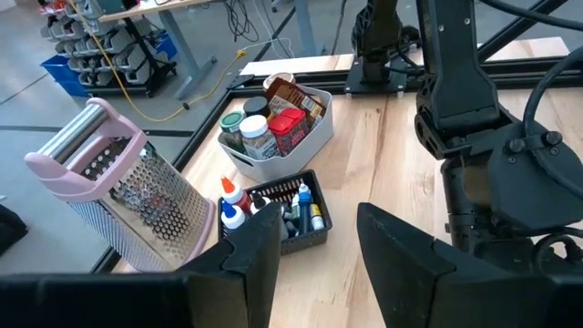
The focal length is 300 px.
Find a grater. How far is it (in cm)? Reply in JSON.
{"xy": [123, 193], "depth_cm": 36.1}
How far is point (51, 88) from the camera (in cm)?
360.1
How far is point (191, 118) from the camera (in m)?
2.410
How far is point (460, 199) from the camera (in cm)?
28.0
